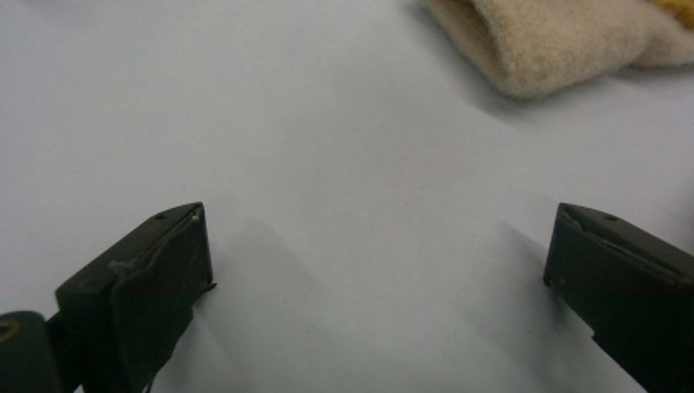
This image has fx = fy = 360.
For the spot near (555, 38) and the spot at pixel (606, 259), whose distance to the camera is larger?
the spot near (555, 38)
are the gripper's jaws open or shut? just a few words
they're wide open
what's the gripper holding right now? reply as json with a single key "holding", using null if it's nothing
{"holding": null}
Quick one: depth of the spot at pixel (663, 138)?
122 mm
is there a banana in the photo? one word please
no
